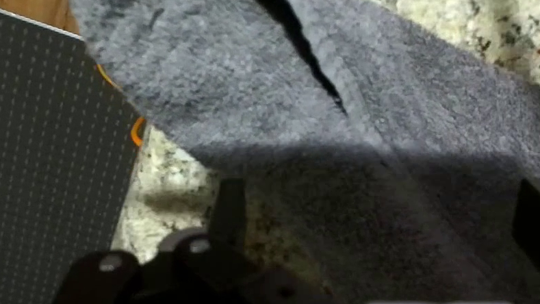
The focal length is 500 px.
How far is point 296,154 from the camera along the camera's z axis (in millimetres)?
186

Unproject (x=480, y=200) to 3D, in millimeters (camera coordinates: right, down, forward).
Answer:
(96, 22, 226)

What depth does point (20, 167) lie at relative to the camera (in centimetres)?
121.2

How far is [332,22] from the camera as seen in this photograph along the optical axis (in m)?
0.182

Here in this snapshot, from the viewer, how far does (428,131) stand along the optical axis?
0.739ft

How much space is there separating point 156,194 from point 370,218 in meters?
0.128

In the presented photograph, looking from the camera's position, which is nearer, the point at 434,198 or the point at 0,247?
the point at 434,198

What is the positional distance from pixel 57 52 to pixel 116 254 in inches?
43.54

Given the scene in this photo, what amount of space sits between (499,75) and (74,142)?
1.111 meters

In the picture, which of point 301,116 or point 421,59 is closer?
point 301,116

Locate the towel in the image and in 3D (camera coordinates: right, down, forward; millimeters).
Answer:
(232, 51), at (-13, -35, 173)

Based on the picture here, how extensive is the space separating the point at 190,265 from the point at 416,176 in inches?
5.46

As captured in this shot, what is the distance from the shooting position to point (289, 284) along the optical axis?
3.68 inches

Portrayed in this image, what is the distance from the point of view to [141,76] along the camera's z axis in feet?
0.572

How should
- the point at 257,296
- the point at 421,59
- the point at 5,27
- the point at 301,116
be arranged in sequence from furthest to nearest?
the point at 5,27 > the point at 421,59 > the point at 301,116 > the point at 257,296

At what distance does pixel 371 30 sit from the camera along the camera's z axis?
198mm

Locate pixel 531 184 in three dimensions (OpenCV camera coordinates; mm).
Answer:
(79, 10, 149)

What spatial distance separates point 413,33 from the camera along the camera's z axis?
0.217 meters
